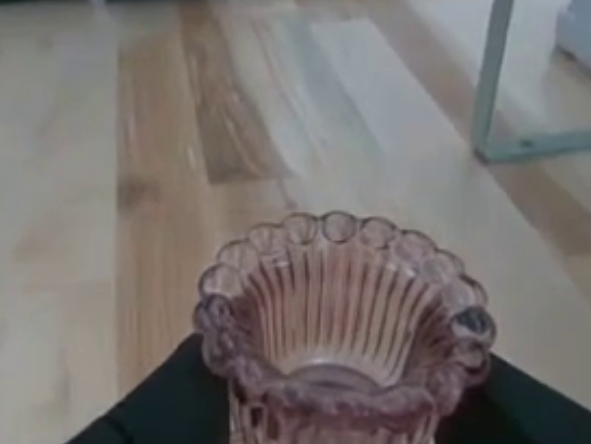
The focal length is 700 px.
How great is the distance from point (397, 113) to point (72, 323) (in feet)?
0.688

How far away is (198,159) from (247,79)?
0.296ft

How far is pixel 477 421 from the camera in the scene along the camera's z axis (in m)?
0.082

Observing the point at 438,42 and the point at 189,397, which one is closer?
the point at 189,397

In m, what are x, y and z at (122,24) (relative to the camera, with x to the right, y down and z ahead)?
(-0.122, -0.138, 0.497)

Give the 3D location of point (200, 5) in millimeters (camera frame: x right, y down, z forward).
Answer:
(-71, -159, 524)

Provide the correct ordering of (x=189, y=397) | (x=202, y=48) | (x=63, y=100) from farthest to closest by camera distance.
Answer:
1. (x=202, y=48)
2. (x=63, y=100)
3. (x=189, y=397)

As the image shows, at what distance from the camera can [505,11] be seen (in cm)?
29.9

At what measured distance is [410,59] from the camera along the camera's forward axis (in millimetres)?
439

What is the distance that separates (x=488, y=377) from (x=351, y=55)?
38.2cm

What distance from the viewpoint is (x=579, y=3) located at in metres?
0.425

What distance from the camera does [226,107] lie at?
0.395 meters

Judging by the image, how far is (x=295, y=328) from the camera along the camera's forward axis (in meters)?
0.117

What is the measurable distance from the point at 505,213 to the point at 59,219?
0.196m

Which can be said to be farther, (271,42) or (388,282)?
(271,42)

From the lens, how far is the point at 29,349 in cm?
24.9

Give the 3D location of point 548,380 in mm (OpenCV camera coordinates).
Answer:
(83, 52, 235)

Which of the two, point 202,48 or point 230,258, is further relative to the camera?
point 202,48

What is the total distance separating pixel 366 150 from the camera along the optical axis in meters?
0.354

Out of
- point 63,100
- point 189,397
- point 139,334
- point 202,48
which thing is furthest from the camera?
point 202,48

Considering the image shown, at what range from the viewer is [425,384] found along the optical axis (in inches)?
3.52

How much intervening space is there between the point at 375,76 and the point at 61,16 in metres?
0.243
